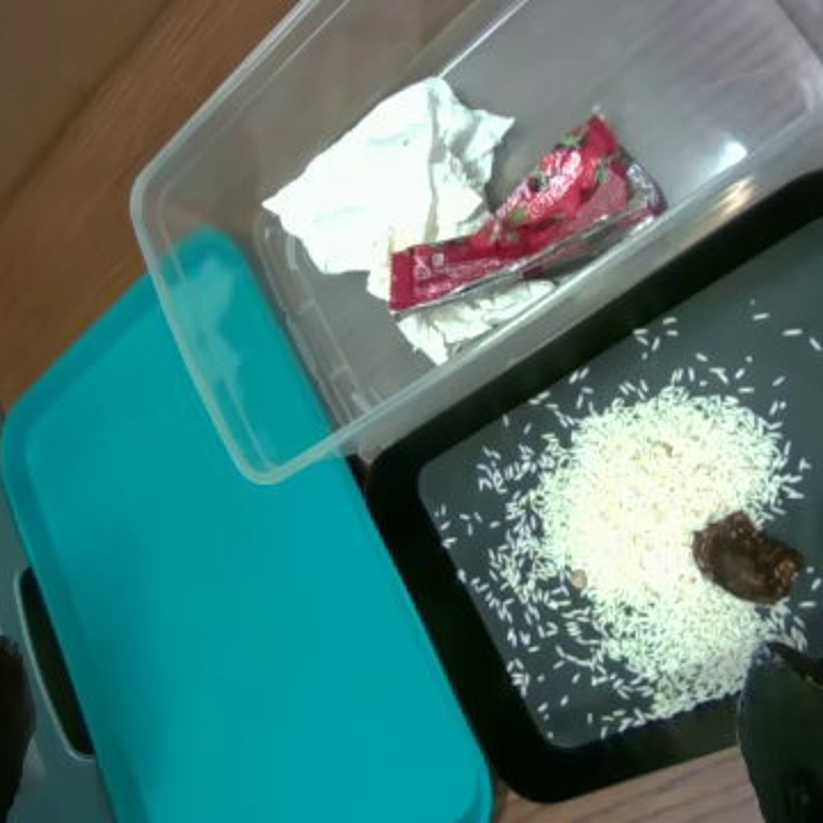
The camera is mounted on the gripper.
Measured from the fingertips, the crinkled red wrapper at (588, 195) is 12.0 in away.
